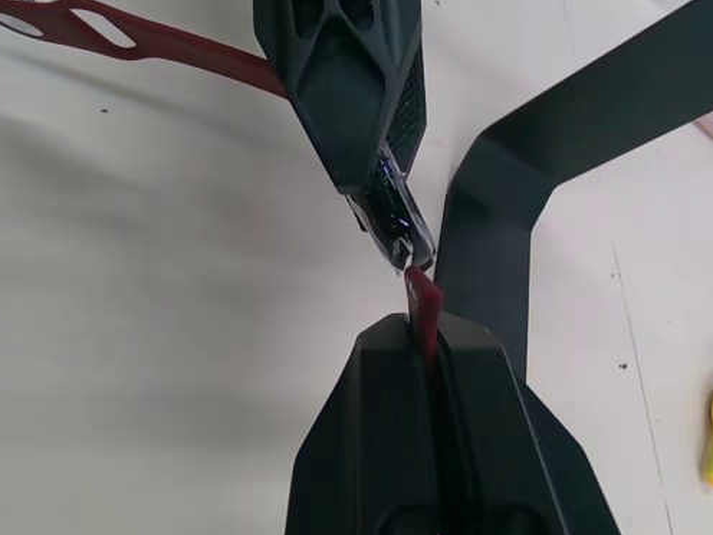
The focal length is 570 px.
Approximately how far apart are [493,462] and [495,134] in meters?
0.219

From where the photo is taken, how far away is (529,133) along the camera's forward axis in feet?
0.832

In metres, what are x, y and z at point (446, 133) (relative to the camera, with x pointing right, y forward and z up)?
(0.042, 0.263, 0.062)

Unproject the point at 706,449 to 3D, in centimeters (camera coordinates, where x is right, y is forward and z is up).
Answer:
(19.3, 30.8, -10.0)

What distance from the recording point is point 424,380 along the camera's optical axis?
7.2 cm

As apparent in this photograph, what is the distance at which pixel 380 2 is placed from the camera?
0.088 metres

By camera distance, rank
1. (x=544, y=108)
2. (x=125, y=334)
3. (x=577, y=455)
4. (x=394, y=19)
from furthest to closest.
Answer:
(x=544, y=108), (x=125, y=334), (x=394, y=19), (x=577, y=455)

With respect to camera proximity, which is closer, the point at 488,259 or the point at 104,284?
the point at 104,284

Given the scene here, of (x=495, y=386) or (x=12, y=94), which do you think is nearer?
(x=495, y=386)

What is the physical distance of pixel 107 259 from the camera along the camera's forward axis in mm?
160

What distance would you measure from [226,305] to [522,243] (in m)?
0.147

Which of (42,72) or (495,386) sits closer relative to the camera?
(495,386)

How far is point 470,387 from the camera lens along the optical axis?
6.9cm

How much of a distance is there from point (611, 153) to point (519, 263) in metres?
0.067

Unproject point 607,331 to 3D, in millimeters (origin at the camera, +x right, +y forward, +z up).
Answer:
(128, 287, -33)

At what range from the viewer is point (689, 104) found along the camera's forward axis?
22.6 cm

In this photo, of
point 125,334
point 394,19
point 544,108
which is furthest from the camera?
point 544,108

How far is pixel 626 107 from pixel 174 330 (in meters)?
0.196

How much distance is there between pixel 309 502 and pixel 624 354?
27.1 cm

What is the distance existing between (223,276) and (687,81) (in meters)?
0.188

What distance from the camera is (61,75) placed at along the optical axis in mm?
168

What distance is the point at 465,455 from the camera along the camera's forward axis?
2.43 inches

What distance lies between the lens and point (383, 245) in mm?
97
